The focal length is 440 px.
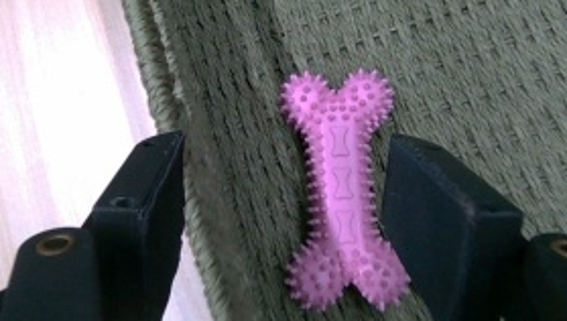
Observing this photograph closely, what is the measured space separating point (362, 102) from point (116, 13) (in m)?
0.165

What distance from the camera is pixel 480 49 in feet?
0.816

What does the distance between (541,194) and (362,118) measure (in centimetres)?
10.1

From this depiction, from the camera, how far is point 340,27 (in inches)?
9.96

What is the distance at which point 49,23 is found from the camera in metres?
0.267

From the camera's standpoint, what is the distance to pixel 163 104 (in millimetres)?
130

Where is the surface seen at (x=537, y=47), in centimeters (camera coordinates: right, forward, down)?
(13.6, 24.8, -6.1)

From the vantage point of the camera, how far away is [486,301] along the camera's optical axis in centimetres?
7.7

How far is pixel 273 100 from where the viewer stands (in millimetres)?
248

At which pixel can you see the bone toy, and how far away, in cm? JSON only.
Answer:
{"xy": [342, 187], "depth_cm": 21.1}

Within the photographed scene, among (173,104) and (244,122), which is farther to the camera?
(244,122)

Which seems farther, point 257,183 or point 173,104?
point 257,183

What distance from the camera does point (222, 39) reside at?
0.834 feet

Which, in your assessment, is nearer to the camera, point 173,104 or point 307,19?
point 173,104

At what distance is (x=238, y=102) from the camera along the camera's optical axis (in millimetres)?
249

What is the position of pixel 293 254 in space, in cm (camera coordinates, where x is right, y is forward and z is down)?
(0.5, 23.6, 4.9)

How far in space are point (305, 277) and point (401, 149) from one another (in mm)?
123

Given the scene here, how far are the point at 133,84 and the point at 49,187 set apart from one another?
7.9 centimetres
